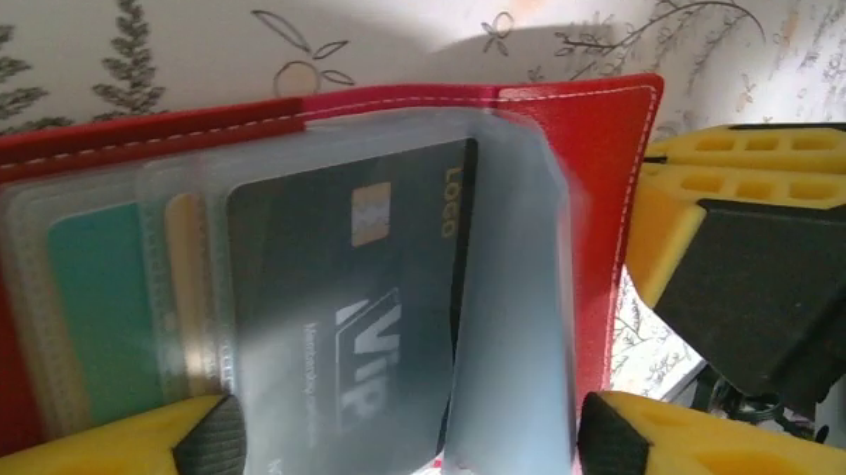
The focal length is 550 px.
From the camera's view, which side of the grey VIP card at (347, 252) faces away from the teal card at (94, 250), left or right, so a sideways reach there won't hit the teal card at (94, 250)? Right
Which way should the teal card at (94, 250) slide to get farther from the centre of the photo, left or right? Left
The red leathery card holder at (595, 121) would fall on which page of a book spread, left or right, if the image is printed mirrored? Left
